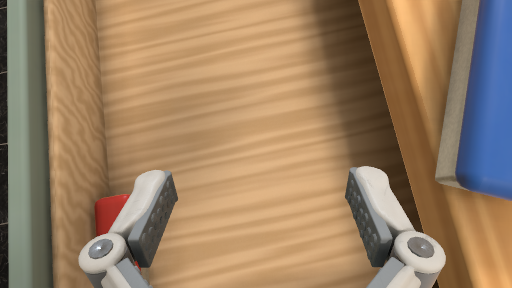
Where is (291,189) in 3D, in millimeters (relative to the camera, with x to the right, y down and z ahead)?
(40, 51, 322)

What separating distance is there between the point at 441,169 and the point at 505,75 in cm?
5.5

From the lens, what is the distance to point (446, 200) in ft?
0.56

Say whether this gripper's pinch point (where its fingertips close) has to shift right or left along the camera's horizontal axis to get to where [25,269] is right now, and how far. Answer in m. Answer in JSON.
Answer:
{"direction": "left", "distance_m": 0.177}

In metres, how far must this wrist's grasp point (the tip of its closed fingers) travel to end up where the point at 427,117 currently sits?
0.12

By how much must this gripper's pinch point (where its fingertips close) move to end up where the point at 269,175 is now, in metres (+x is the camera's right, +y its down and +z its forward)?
(0.014, 0.020, 0.207)

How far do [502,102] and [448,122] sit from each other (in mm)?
31

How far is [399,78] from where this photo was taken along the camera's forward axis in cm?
19.6

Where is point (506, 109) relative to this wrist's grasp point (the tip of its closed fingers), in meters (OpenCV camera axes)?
(0.116, -0.032, 0.016)

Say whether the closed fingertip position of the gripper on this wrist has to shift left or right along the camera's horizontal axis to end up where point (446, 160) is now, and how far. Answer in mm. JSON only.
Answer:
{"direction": "right", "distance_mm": 103}

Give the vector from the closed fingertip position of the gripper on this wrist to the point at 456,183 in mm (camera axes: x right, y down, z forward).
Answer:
(105, 5, 34)

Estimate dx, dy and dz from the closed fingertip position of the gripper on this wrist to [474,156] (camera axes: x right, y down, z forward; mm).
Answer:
(101, -10, 16)

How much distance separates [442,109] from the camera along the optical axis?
17.6cm

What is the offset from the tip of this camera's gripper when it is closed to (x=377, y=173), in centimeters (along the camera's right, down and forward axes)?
(4.4, -0.5, -1.2)

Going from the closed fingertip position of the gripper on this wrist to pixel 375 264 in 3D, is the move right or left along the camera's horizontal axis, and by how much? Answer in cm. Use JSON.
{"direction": "right", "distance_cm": 3.6}

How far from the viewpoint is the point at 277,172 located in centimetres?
32.7

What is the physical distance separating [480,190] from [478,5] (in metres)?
0.11

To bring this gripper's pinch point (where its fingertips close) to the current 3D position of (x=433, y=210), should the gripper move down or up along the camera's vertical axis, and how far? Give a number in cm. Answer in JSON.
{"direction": "down", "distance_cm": 2.7}

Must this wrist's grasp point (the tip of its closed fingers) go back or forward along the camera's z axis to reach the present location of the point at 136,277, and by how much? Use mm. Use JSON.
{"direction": "back", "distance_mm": 41}

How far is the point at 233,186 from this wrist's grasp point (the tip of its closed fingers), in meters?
0.21
